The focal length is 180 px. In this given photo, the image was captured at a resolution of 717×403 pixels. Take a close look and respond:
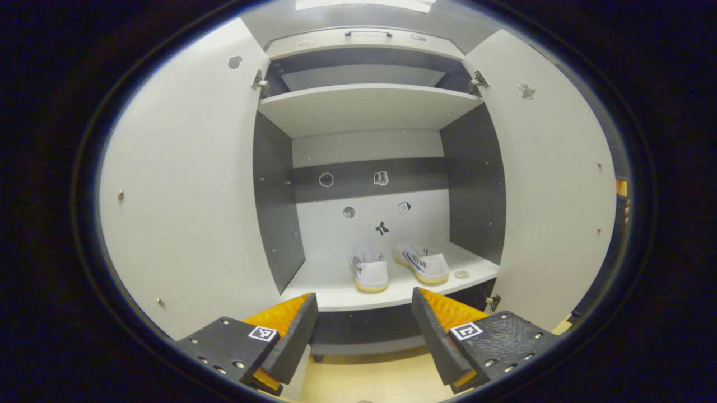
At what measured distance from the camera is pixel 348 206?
557 millimetres

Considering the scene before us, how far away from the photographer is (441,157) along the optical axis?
1.831ft

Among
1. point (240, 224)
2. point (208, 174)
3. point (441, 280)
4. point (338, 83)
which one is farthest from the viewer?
point (338, 83)

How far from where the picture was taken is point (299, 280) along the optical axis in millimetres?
408

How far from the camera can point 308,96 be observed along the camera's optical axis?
0.281 m

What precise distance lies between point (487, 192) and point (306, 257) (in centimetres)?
59.2

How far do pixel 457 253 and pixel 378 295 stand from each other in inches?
11.52

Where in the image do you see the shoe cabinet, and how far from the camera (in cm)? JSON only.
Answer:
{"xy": [367, 106], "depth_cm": 36.5}

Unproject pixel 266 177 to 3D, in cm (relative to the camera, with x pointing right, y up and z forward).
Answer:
(-19.7, 6.3, 34.0)

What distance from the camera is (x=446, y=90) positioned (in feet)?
0.926

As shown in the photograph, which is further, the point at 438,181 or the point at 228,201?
the point at 438,181

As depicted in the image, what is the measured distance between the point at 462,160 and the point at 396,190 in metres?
0.237

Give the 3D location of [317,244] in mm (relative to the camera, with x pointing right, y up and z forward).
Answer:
(-136, -156, 563)

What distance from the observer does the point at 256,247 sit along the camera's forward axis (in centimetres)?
25.2

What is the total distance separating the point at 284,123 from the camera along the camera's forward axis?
394mm

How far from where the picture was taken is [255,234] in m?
0.256

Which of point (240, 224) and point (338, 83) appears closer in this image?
point (240, 224)

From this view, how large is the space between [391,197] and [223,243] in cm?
48.3
